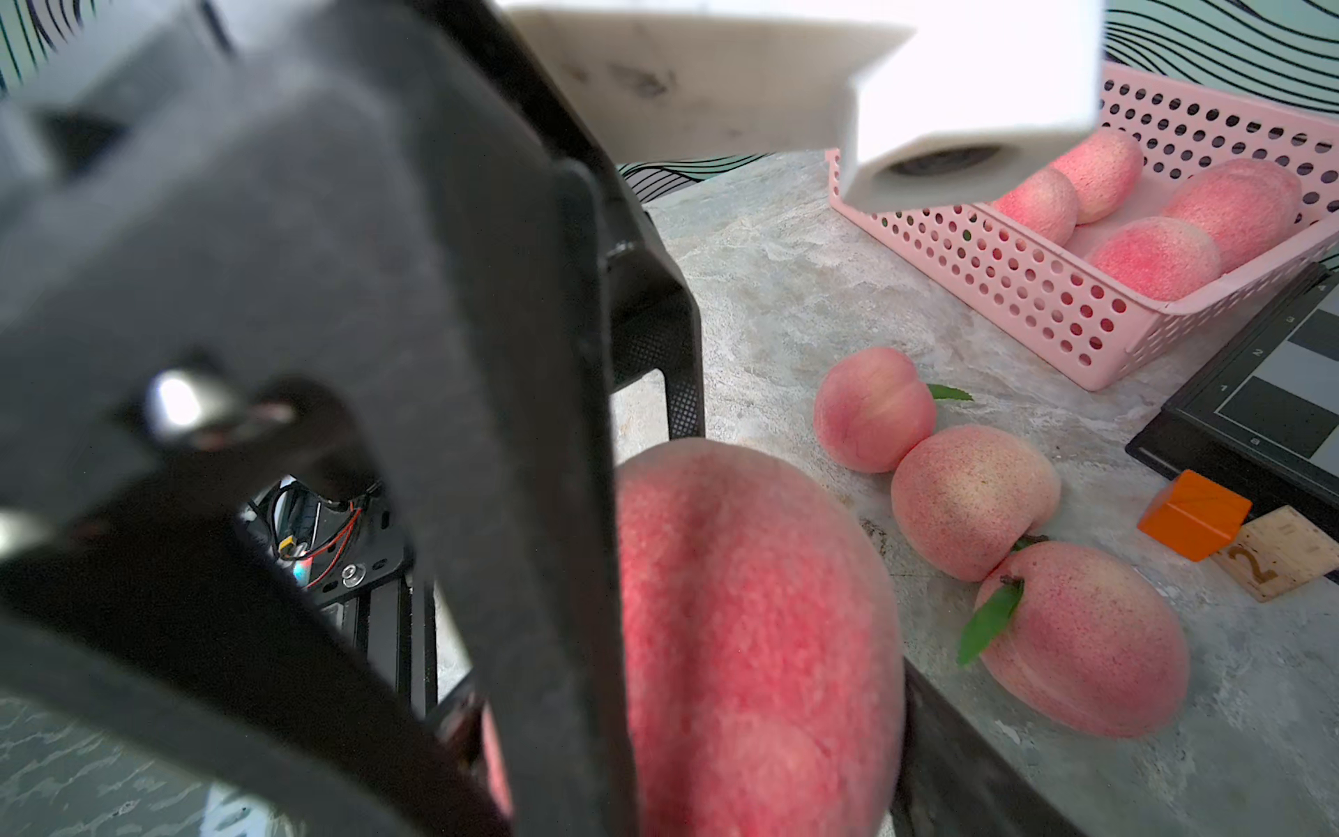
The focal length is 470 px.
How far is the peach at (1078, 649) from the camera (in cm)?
19.5
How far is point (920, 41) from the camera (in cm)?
6.6
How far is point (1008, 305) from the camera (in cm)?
36.0
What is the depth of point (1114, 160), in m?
0.38
